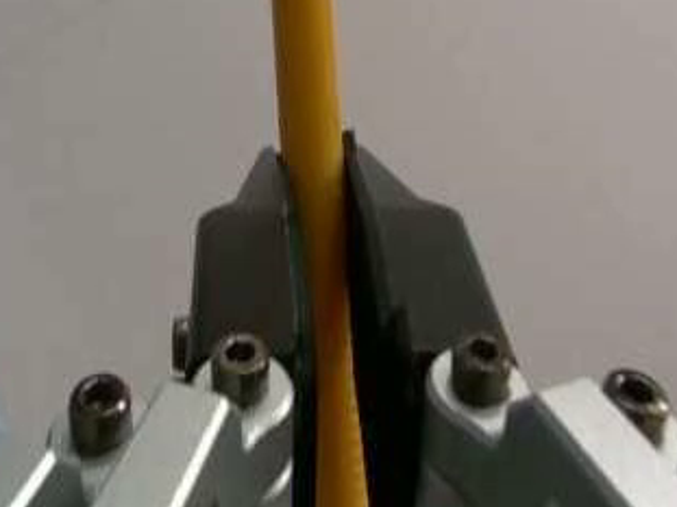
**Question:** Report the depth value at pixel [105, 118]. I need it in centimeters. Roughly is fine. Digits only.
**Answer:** 61

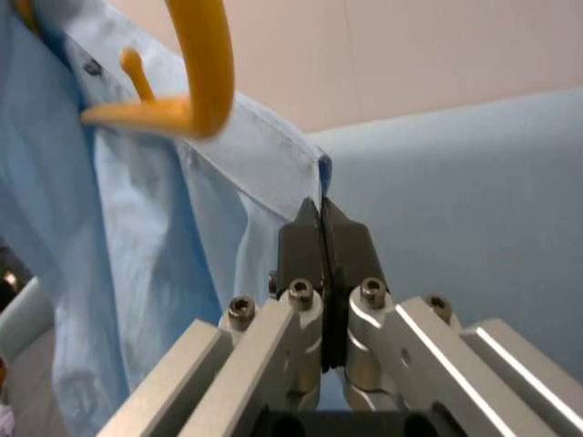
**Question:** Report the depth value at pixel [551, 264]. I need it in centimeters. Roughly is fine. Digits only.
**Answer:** 44

